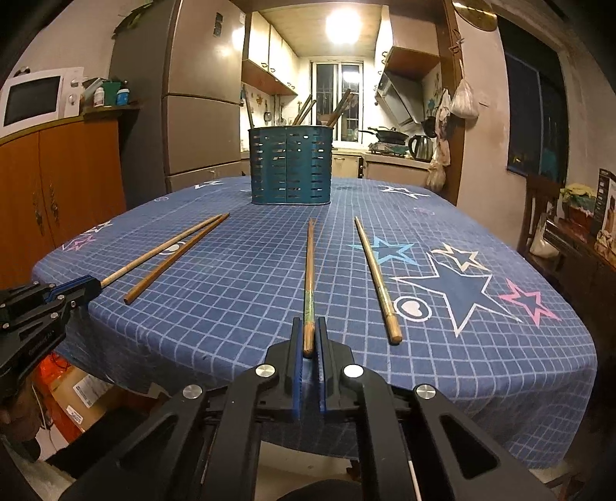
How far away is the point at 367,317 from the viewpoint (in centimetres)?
14.6

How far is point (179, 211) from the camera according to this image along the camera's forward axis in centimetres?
39.9

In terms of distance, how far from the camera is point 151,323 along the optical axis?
131 mm

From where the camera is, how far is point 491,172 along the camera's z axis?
3.475 ft

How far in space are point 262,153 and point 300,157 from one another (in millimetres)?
66

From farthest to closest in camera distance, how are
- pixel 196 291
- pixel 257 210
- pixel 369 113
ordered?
pixel 369 113
pixel 257 210
pixel 196 291

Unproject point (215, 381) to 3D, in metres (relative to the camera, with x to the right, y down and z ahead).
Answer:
(-0.050, 0.065, 0.112)

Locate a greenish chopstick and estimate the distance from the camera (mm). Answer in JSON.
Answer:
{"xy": [309, 270], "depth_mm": 194}

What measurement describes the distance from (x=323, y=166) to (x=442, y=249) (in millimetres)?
241

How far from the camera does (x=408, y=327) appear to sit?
0.135m

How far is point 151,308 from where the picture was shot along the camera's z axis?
146 millimetres

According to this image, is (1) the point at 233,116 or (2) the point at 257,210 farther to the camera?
(1) the point at 233,116

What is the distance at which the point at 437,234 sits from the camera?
0.954 feet

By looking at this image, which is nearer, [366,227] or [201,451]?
[201,451]

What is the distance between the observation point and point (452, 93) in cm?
94.4

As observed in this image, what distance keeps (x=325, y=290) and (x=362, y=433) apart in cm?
12.3

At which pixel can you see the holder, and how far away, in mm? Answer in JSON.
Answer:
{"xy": [291, 166], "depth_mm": 379}

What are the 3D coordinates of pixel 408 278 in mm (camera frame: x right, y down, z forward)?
(86, 14, 189)

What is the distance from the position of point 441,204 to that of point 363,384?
54.0 cm
